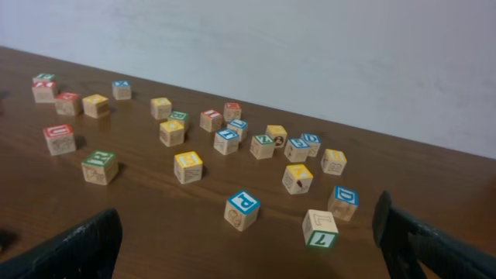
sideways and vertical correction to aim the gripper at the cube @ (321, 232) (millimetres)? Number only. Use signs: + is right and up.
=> 85, -145
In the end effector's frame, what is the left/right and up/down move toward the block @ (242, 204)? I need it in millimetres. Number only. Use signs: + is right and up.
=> -5, -122
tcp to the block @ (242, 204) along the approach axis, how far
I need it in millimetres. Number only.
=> 164
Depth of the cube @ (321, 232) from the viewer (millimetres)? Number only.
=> 285
